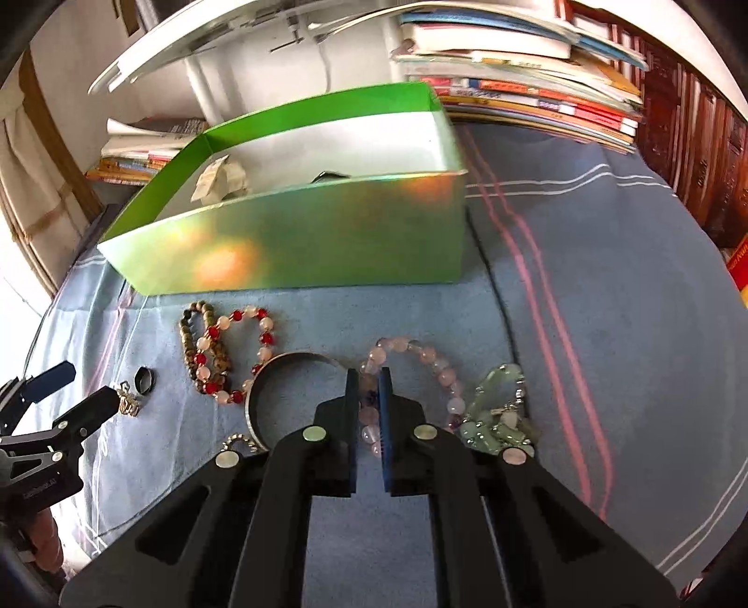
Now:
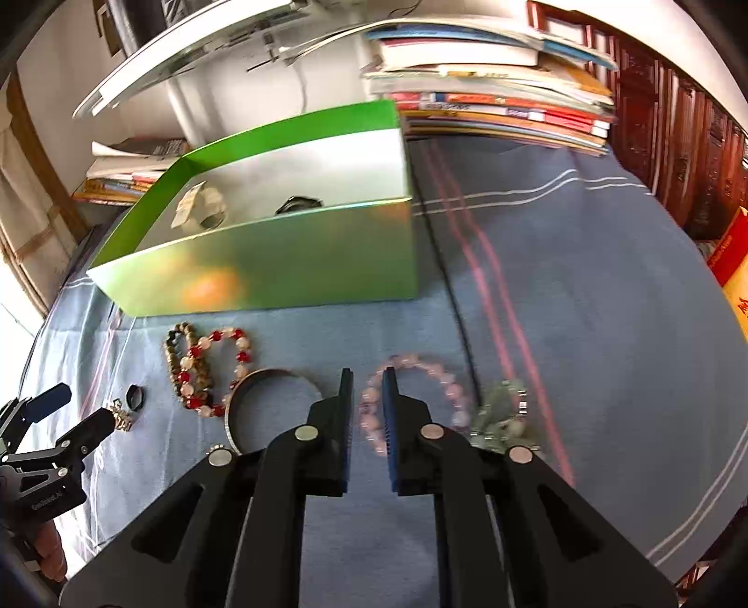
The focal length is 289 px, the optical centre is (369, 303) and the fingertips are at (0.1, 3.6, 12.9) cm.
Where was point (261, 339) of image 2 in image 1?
[287, 320]
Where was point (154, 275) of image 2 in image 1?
[171, 248]
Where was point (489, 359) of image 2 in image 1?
[533, 352]
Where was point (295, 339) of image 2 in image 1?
[325, 321]
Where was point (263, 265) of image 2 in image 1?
[291, 239]
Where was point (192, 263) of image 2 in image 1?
[213, 235]
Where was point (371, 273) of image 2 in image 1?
[413, 252]
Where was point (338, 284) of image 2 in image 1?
[376, 263]
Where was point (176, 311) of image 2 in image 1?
[192, 289]
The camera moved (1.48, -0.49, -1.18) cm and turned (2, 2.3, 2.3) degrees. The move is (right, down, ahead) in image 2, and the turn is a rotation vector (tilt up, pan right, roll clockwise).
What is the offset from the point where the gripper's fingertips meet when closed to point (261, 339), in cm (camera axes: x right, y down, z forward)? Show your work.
Match in image 1: (287, 320)
Lens distortion: too large to triangulate
Estimated depth ≈ 17.9 cm
Right of the camera ≈ -7.1 cm
Down from the camera ≈ 2.3 cm
Offset = (right, down, depth) - fingertips = (-7.1, 2.3, 17.9) - (0.1, 3.6, 12.9) = (-7.2, -1.3, 5.0) cm
Would closing now pinch that exact spot? no
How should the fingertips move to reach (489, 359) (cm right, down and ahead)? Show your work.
Match in image 1: (533, 352)
Lens distortion: too large to triangulate
Estimated depth ≈ 14.5 cm
Right of the camera ≈ 6.5 cm
Down from the camera ≈ 3.0 cm
Offset = (right, down, depth) - fingertips = (6.5, 3.0, 14.5) - (0.1, 3.6, 12.9) = (6.4, -0.6, 1.6) cm
Would closing now pinch that exact spot? no
